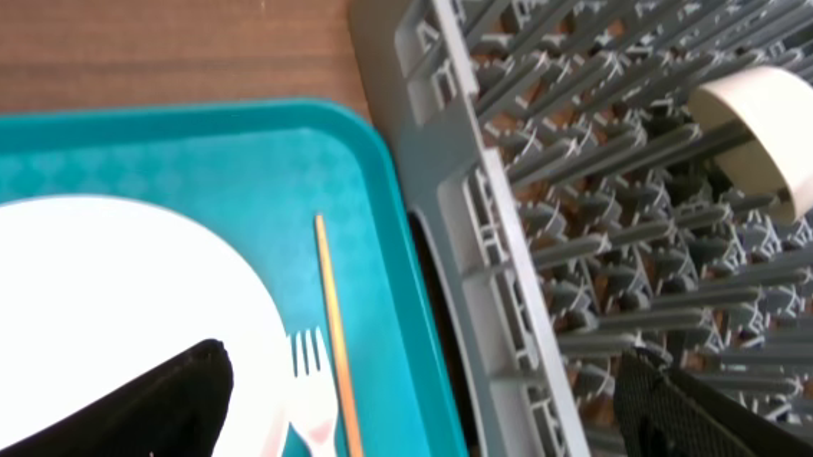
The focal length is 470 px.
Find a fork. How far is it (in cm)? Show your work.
Position in the image: (313, 404)
Edge pixels: (292, 392), (335, 392)
Size in pixels = 335 − 292 = 43 px
Physical size ≈ 2.2 cm
Depth = focal length × physical size ÷ size in pixels = 470 × 2.2 ÷ 43 = 24.0 cm
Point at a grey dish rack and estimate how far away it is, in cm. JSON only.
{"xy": [582, 292], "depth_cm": 29.6}
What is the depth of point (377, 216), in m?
0.29
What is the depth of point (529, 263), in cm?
20.7
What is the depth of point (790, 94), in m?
0.31
